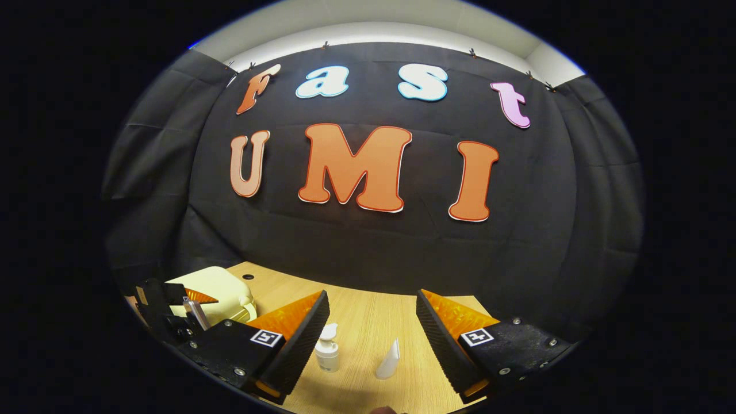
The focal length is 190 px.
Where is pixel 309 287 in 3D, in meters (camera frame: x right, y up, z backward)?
(-0.234, -0.339, -0.658)

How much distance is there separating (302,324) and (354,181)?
1.724 feet

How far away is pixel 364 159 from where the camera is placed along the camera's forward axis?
1.846 ft

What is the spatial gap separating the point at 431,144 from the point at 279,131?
1.850ft

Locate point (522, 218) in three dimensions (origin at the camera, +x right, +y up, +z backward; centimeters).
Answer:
(60.8, -2.7, -53.1)

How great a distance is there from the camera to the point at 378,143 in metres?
0.551

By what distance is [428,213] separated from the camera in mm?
575

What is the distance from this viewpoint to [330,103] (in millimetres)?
556

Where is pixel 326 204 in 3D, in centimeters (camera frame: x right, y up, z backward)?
(-14.0, 3.1, -60.9)

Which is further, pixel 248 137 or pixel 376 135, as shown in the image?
pixel 248 137

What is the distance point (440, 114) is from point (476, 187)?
31.1cm

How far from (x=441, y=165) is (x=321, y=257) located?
1.857 ft

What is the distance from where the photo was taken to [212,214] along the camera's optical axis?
2.271 feet

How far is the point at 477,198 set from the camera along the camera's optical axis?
1.787 feet

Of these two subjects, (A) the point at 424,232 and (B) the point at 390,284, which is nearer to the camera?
(A) the point at 424,232

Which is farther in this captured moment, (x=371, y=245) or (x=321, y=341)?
(x=371, y=245)

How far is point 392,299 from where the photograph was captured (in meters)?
0.634

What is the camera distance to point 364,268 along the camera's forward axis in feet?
2.153

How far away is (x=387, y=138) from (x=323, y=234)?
1.423ft

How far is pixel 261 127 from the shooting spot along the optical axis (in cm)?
59.8

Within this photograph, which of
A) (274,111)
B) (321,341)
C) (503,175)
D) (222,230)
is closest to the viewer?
(321,341)

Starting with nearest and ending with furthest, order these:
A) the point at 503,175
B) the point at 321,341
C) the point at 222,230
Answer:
the point at 321,341 → the point at 503,175 → the point at 222,230

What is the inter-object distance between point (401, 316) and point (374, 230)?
35.2 centimetres
